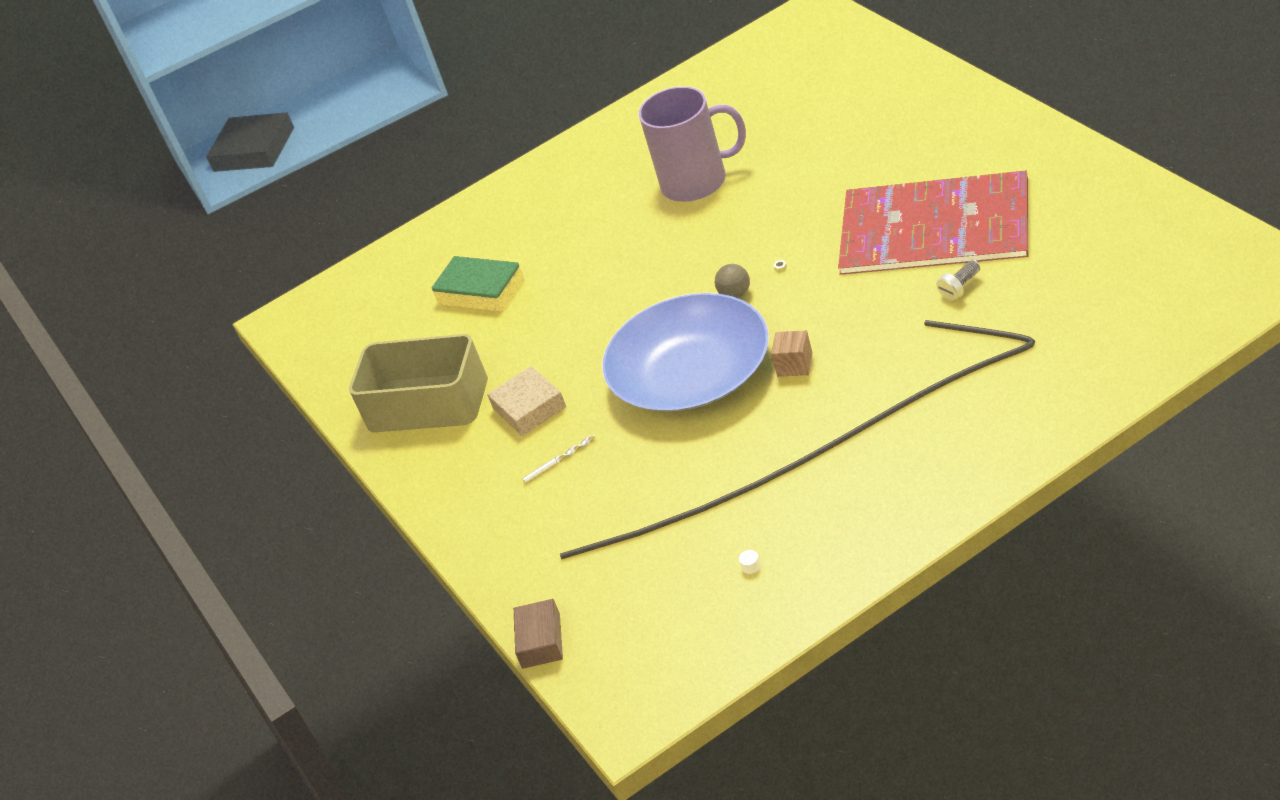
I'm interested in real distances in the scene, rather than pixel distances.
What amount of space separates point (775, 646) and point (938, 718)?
0.783 m

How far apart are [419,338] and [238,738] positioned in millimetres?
902

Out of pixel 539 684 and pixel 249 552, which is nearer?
pixel 539 684

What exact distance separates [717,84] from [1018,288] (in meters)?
0.591

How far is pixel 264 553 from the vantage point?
2.955 meters

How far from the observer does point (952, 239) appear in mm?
2035

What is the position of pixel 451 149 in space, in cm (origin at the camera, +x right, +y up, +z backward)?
(-37.2, 49.4, -366.8)

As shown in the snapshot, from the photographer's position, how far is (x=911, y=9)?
3.624m

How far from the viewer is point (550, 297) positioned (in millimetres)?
2153

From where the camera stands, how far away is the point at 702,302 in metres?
2.037

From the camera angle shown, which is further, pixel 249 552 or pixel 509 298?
pixel 249 552

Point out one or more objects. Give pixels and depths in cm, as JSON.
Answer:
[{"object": "sponge", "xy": [478, 283], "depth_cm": 216.0}]

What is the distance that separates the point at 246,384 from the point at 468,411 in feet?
4.479

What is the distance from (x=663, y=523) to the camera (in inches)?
72.37

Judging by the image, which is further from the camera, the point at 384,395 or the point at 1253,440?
the point at 1253,440

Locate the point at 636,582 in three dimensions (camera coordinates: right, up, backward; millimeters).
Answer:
(-3, -176, -1798)

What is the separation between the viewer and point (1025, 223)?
202.4cm

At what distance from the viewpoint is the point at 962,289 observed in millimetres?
1961
